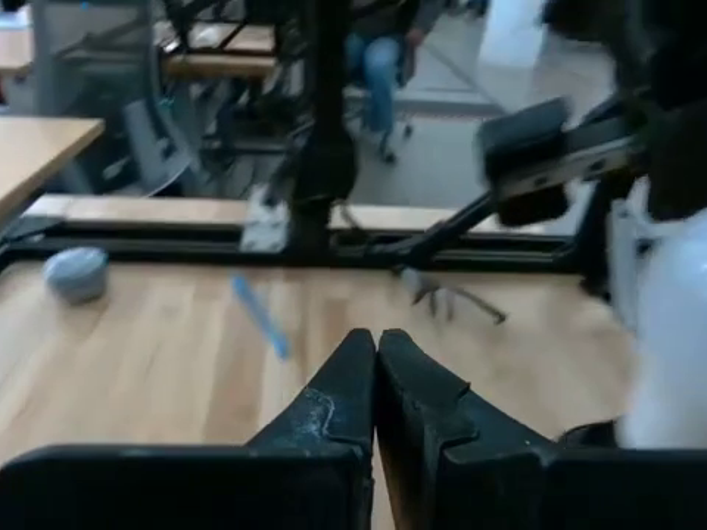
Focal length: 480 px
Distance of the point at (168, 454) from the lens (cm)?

3.4 cm

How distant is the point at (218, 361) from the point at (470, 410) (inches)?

16.5 in

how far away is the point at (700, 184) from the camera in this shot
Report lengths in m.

0.165 m

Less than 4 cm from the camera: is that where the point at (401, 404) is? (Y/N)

N

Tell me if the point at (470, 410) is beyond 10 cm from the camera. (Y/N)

N

